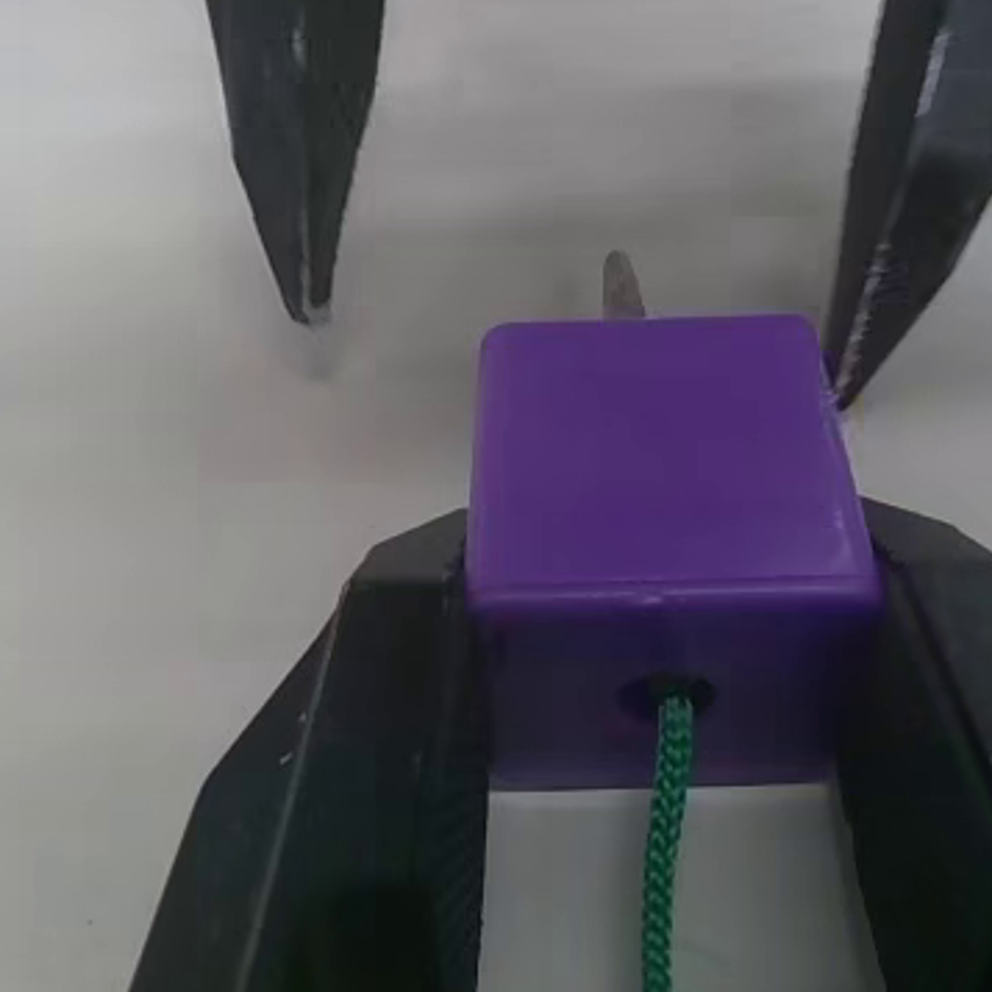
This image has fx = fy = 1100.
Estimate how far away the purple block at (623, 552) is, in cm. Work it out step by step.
Real span: about 2.8 cm
Edge pixels: (464, 557), (870, 546)
Apparent span = sqrt((870 - 464)^2 + (557 - 546)^2) = 406 px
Distance = focal length * real span / apparent span = 1100 * 2.8 / 406 = 7.6 cm
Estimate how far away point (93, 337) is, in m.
0.13
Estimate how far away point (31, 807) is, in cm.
9.3
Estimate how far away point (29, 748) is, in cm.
9.7
